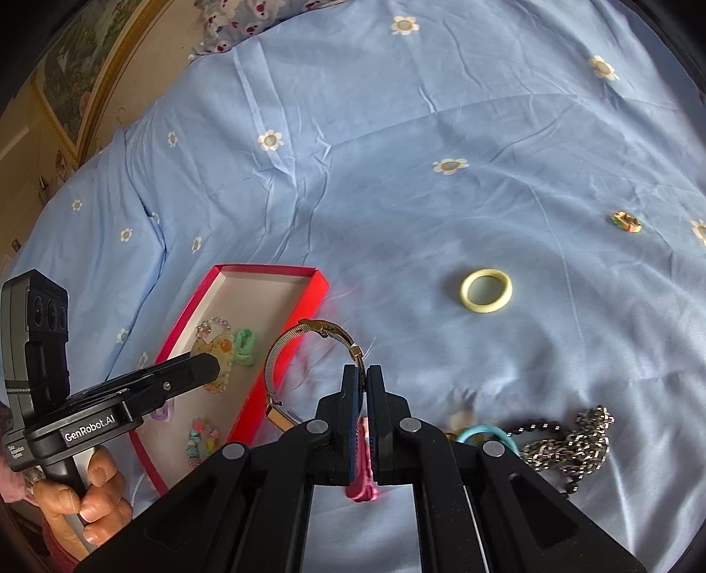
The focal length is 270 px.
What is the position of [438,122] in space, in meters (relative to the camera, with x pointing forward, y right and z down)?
(0.319, 0.116, -0.262)

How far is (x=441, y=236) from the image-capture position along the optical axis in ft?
0.74

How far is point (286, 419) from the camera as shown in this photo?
4.61 inches

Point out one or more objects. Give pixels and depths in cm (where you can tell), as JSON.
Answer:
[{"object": "gold wristwatch", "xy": [308, 334]}, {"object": "turquoise hoop", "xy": [480, 429]}, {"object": "silver chain", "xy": [569, 440]}, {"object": "red box", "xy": [282, 366]}, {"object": "red clip", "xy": [362, 480], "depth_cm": 13.6}, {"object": "pale yellow ring", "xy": [485, 290]}]

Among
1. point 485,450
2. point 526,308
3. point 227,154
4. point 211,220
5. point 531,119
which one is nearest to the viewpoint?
point 485,450

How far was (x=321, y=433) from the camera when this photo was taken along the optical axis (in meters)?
0.07

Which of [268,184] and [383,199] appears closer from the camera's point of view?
[383,199]

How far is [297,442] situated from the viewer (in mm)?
70

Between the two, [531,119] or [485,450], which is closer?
[485,450]

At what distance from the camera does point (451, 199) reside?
259 millimetres

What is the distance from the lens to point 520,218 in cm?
20.2

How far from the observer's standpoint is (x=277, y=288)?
0.31 meters

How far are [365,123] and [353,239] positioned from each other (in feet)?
0.77

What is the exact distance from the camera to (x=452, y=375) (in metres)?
0.17

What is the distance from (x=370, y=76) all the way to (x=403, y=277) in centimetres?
36.5

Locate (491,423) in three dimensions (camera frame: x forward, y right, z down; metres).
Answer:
(0.136, 0.079, 0.072)

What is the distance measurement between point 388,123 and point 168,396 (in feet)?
1.45

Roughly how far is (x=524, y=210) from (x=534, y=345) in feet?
0.44
